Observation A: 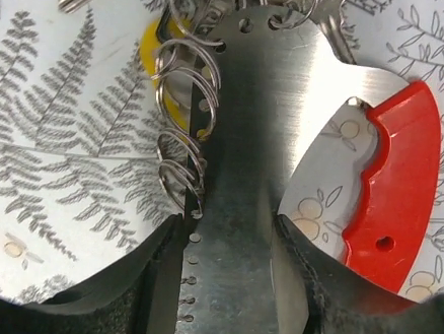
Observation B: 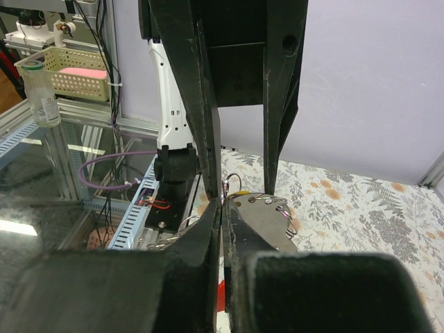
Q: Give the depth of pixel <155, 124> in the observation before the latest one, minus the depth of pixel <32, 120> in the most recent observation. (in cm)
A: -61.9
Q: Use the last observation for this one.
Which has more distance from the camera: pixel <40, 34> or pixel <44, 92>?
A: pixel <40, 34>
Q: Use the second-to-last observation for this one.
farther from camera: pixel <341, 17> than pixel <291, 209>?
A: nope
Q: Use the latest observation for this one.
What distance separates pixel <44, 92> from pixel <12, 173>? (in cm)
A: 22.6
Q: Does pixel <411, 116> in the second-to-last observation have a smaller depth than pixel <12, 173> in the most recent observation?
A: yep
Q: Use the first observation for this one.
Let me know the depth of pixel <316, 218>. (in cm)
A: 15.1
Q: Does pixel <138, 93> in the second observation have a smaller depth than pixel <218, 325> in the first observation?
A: nope
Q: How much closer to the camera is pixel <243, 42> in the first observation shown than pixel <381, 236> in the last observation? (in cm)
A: 52.3
